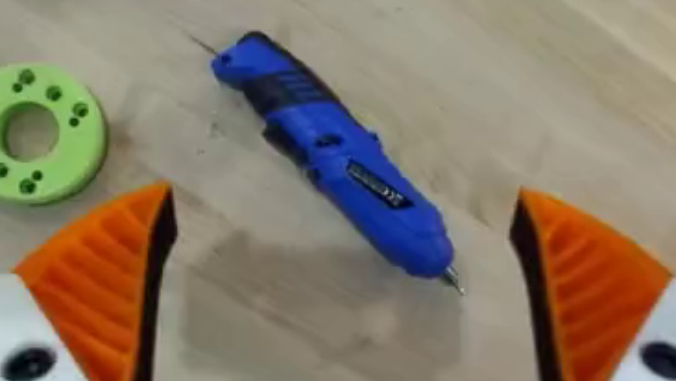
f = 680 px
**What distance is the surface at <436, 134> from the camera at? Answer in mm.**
~481 millimetres

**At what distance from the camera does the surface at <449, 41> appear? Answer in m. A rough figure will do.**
~0.49 metres

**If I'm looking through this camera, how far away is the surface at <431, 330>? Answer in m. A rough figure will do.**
~0.47 metres

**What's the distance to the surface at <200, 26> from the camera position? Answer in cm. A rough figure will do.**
~45 centimetres

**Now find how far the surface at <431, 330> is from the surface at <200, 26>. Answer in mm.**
~260 millimetres

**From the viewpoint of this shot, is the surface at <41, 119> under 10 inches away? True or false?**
False

